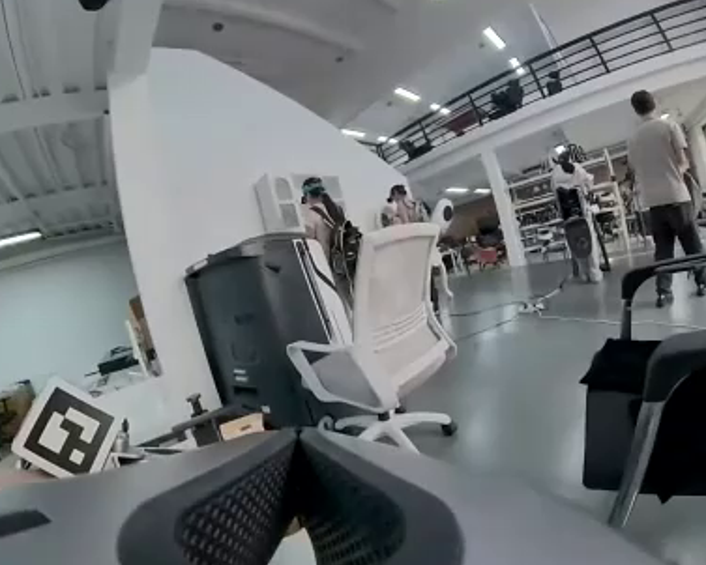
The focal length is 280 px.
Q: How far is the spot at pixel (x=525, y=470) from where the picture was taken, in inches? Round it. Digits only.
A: 32
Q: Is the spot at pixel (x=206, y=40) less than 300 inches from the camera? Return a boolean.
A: True
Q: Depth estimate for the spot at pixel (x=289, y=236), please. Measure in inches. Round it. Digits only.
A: 53
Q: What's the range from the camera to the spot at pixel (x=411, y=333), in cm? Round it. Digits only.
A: 100
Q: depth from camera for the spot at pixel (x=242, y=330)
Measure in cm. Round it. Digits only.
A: 120
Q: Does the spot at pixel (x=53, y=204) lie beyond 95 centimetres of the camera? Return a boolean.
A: True
